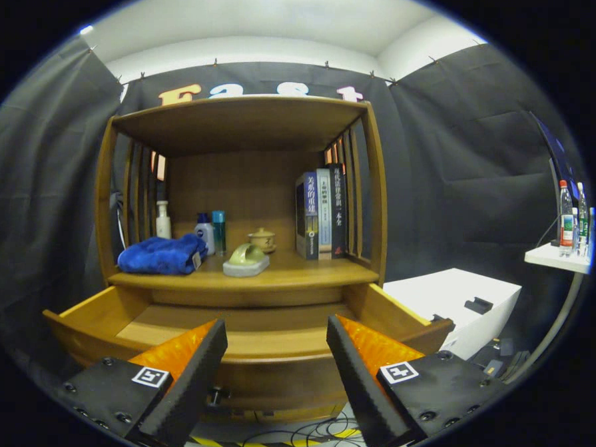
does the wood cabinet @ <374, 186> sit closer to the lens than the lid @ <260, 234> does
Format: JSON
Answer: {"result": true}
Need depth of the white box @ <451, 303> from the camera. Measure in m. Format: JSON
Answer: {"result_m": 0.475}
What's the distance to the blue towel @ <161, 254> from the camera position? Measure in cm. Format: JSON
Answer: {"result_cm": 36.9}
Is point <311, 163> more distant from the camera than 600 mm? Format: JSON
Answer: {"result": true}
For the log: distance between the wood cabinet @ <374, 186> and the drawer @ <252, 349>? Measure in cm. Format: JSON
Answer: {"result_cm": 41.1}
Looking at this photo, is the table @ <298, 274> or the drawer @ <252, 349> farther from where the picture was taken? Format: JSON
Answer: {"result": "table"}
